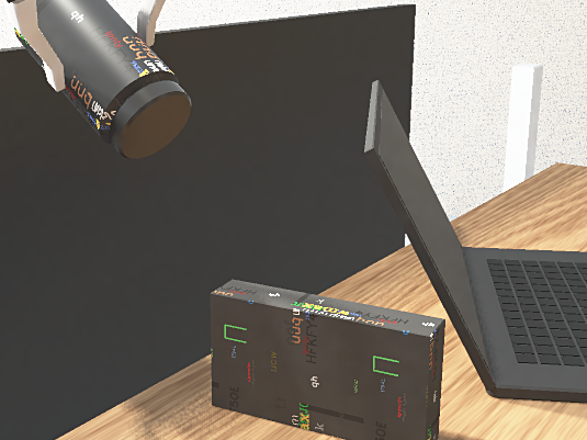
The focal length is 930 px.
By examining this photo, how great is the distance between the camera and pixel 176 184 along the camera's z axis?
1168mm

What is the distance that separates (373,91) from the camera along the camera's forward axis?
0.962m

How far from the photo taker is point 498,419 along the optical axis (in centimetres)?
71.2

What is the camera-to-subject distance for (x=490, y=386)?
2.431ft

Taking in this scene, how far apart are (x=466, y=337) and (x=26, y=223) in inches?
19.33

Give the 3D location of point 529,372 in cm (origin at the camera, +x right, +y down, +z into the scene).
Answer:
(19.2, 12.4, 76.3)

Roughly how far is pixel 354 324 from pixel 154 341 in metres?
0.584

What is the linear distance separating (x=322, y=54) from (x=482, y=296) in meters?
0.594

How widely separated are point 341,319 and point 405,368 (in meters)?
0.055

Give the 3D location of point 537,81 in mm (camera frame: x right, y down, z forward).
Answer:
(600, -341, 2305)

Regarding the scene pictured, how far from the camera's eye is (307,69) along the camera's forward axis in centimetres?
137.4

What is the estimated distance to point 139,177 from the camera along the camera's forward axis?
1.110m

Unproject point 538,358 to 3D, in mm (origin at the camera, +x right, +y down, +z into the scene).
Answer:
(206, 117, 789)

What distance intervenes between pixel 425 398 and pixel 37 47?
1.141 ft

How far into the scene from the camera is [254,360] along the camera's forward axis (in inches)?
27.43

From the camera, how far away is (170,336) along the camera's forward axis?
1.211 metres

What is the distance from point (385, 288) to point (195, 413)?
323 mm

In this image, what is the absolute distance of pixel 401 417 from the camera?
65.4 cm
